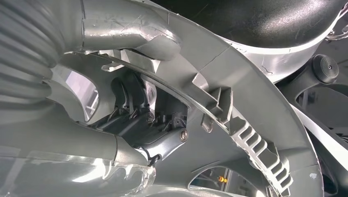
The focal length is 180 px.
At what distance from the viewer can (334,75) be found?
0.179 meters
